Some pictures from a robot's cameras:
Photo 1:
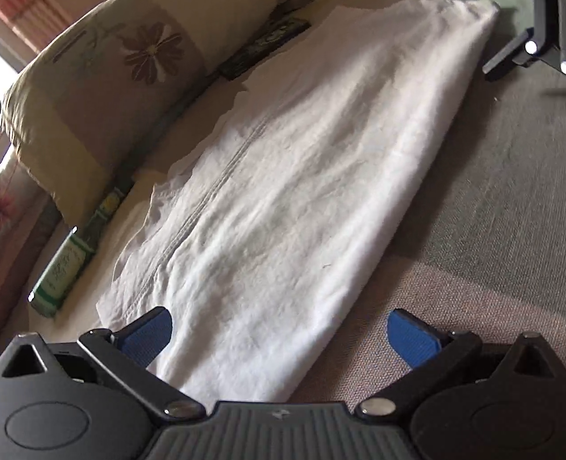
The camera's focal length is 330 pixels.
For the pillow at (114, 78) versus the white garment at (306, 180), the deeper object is the pillow.
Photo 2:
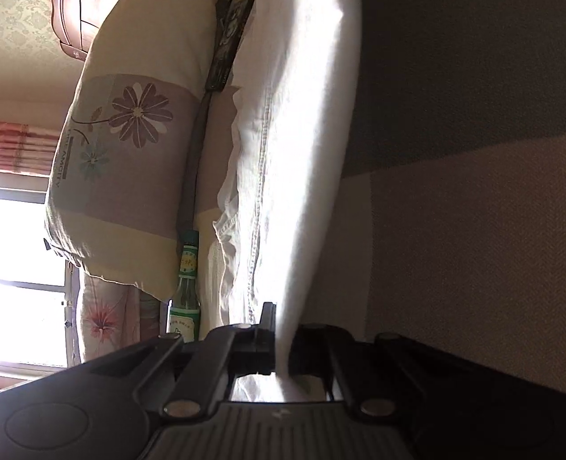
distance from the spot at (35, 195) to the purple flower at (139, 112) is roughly 89.4 inches
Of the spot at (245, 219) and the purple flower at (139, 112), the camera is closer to the spot at (245, 219).
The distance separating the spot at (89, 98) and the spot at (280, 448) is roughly 24.0 inches.
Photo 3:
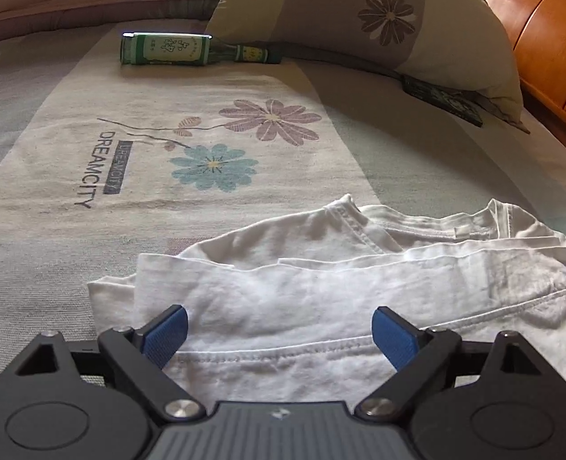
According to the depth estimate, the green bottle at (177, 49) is 15.9 inches from the camera.
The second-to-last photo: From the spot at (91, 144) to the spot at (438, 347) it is 21.7 inches.
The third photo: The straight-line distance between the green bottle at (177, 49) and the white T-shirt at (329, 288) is 15.7 inches.
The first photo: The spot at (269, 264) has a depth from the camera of 8.6 inches.
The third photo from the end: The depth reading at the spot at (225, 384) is 7.2 inches.
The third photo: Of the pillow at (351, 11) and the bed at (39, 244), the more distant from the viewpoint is the pillow.
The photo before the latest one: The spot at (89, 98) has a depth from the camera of 18.9 inches.
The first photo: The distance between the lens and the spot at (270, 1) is 19.8 inches.
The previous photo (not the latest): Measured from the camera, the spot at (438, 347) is 5.1 inches away.
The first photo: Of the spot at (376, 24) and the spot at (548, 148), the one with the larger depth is the spot at (376, 24).
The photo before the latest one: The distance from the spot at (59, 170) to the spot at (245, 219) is 17.1 inches.
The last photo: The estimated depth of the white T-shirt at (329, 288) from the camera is 7.7 inches.
